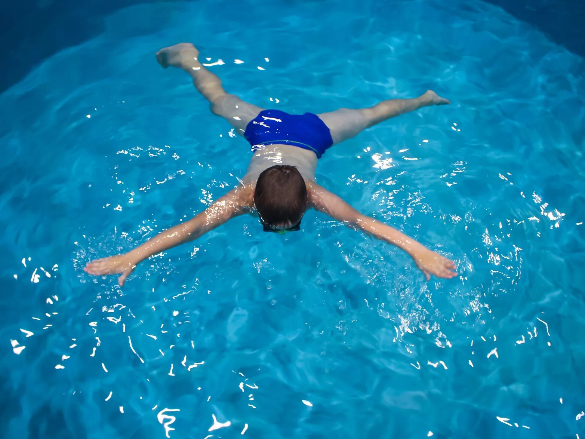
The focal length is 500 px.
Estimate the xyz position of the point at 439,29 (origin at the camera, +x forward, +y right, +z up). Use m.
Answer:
(5.07, 1.50, 1.94)

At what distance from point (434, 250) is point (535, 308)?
0.79 m

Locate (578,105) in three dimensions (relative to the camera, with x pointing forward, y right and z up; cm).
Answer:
(453, 262, 104)

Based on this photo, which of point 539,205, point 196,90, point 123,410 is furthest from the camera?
point 196,90

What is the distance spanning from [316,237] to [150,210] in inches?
51.1

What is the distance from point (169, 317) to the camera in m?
3.46

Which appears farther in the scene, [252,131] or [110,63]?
[110,63]

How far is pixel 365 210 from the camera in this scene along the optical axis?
12.6ft

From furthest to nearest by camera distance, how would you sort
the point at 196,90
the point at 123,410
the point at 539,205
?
the point at 196,90 > the point at 539,205 > the point at 123,410

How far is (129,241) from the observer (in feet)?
12.1

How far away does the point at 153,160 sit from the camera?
13.6 feet

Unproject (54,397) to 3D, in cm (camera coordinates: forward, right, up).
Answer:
(328, -153, -114)

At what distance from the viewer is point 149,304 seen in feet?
11.5

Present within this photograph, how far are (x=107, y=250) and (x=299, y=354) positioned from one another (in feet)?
5.15

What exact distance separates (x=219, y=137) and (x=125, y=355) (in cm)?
191

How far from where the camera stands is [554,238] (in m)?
3.81

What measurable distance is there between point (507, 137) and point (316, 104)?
5.58 feet

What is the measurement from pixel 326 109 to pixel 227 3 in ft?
6.06

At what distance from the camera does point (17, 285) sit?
12.0ft

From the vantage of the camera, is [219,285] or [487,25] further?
[487,25]

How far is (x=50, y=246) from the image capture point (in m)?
3.79

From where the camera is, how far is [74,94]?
4.67m

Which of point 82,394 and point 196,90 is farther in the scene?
point 196,90
